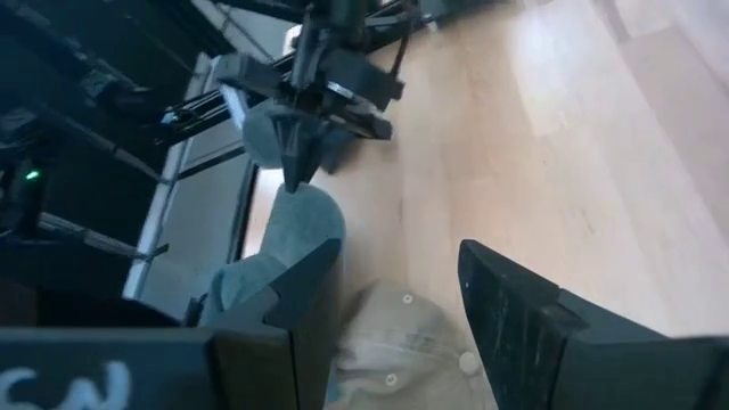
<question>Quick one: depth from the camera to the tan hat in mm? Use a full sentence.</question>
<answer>The range from the camera to the tan hat is 277 mm.</answer>
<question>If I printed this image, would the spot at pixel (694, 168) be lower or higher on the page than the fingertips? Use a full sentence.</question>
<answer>The spot at pixel (694, 168) is higher in the image.</answer>
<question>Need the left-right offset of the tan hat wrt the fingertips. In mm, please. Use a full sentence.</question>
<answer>The left/right gap between the gripper fingers and the tan hat measures 21 mm right.</answer>
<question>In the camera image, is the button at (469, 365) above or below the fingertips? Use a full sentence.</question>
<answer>In the camera image, the button at (469, 365) is below the fingertips.</answer>
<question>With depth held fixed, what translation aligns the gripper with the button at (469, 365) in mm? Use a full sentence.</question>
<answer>To point right at the button at (469, 365), I need to shift 68 mm right and 150 mm down.</answer>
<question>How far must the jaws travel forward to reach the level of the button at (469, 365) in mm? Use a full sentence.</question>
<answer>The button at (469, 365) lies ahead of the gripper tips, along the gripper axis, by 117 mm.</answer>
